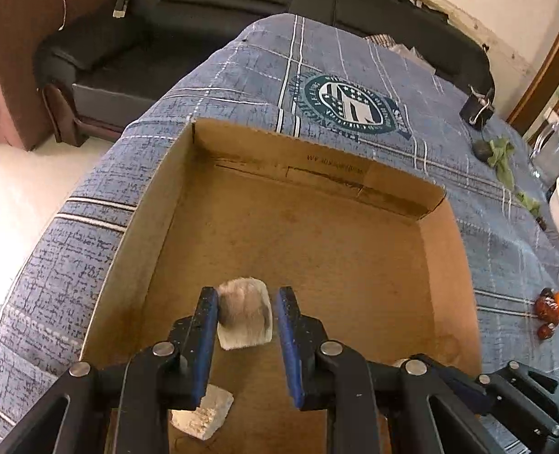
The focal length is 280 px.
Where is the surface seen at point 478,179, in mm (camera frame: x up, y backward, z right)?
(58, -291, 258)

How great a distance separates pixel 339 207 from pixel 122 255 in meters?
0.15

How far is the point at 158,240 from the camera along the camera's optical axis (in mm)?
144

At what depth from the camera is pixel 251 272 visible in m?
0.16

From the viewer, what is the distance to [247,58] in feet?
0.96

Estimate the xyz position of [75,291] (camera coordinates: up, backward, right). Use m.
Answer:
(-0.035, -0.117, -0.107)

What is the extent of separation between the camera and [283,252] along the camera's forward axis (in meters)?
0.17

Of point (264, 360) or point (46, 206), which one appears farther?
point (46, 206)

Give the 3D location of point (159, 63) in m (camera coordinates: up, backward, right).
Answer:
(0.644, -0.885, -0.451)

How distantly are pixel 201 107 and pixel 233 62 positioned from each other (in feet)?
0.36

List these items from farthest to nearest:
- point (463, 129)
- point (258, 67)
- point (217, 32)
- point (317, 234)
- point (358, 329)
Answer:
point (217, 32)
point (463, 129)
point (258, 67)
point (317, 234)
point (358, 329)

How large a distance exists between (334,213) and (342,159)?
0.126 feet

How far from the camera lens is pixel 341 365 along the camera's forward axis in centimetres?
7.2

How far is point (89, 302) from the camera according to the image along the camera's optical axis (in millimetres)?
117

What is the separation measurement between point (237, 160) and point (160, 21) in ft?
4.18

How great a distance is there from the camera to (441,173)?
0.27 metres

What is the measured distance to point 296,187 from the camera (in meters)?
0.20

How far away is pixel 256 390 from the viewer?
0.402 ft

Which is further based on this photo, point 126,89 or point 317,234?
point 126,89

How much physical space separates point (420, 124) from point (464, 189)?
111 mm

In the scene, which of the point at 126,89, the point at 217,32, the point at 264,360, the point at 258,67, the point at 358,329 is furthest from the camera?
the point at 217,32

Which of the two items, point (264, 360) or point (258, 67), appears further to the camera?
point (258, 67)

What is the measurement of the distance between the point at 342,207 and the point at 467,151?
279 mm
